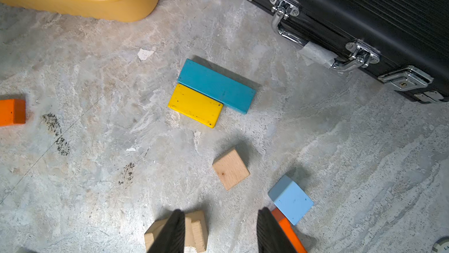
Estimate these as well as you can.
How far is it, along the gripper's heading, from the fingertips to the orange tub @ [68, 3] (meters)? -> Approx. 0.172 m
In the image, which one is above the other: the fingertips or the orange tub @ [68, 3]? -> The orange tub @ [68, 3]
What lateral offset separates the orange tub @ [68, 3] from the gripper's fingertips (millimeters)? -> Left by 160 mm
